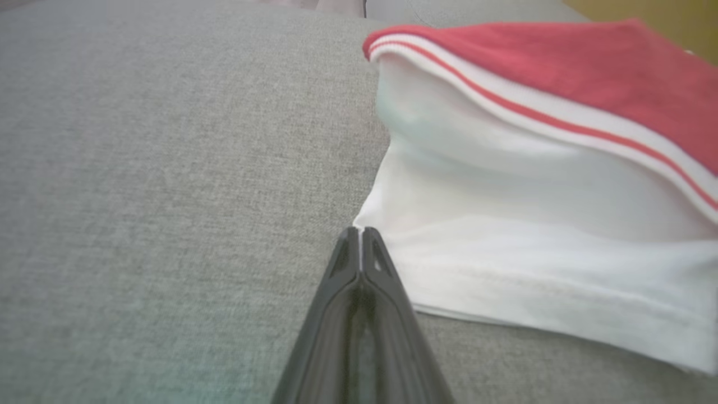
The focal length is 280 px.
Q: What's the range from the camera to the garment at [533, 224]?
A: 4.1 in.
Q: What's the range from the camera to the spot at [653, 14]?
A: 22.7 in.
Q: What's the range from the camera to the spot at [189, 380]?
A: 2.7 in.
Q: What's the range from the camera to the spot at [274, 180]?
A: 4.3 in.
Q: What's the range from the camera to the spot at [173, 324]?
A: 3.0 in.
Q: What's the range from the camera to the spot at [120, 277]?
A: 3.1 in.
